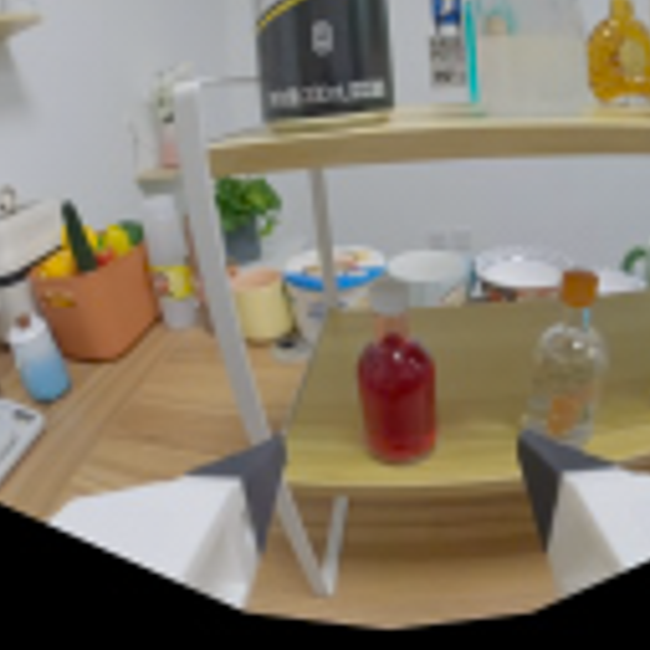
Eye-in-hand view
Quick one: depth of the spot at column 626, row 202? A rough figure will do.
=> about 1.73 m
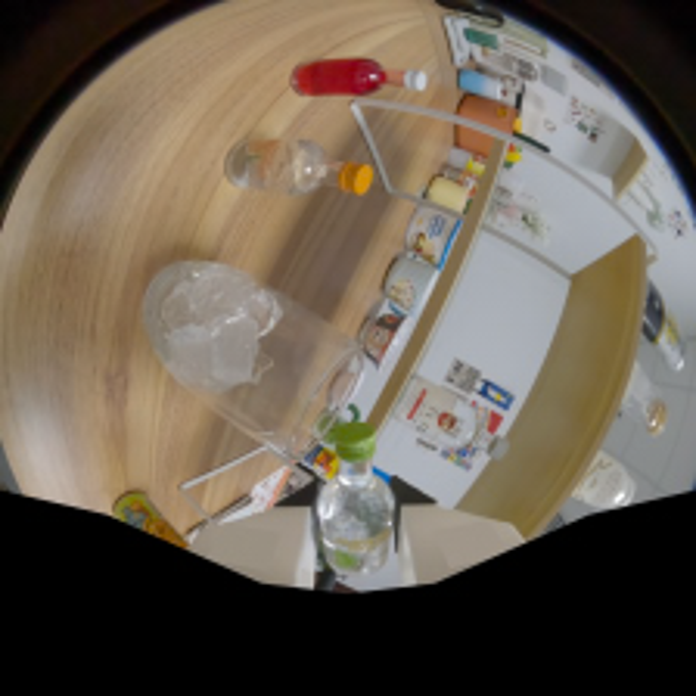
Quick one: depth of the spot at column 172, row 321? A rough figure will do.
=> about 0.11 m
